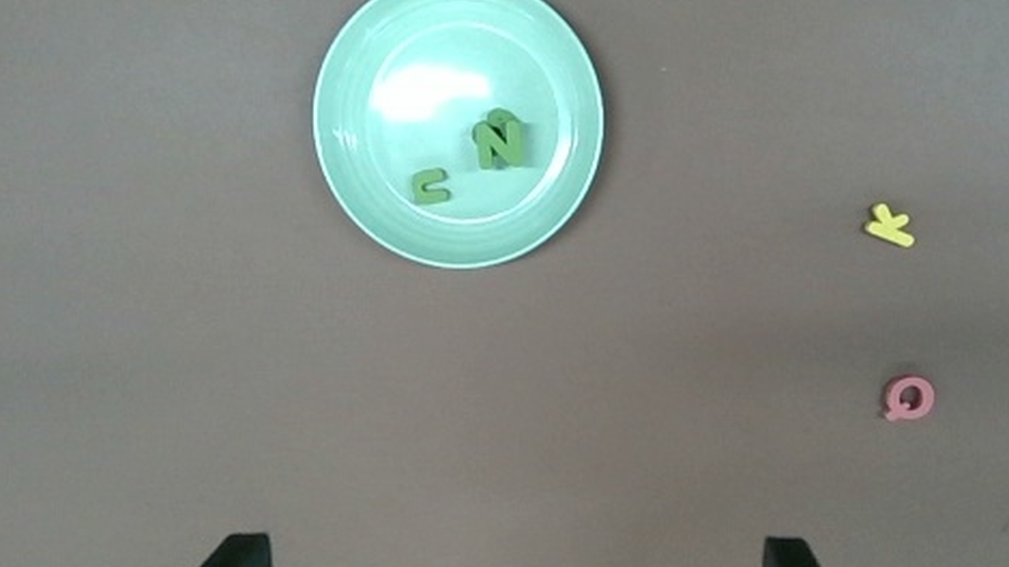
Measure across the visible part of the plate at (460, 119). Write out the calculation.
Real size ~ 19.8 cm
Edge pixels: (314, 120), (602, 120)
Apparent size = 602 - 314 = 288 px
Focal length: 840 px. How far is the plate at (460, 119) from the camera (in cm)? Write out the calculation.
Distance from the camera = focal length * real size / apparent size = 840 * 19.8 / 288 = 57.8 cm
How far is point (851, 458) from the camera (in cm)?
62.2
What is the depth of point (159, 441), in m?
0.642
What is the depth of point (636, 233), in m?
0.599
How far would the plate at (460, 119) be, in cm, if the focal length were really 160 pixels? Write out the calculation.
Distance from the camera = focal length * real size / apparent size = 160 * 19.8 / 288 = 11.0 cm
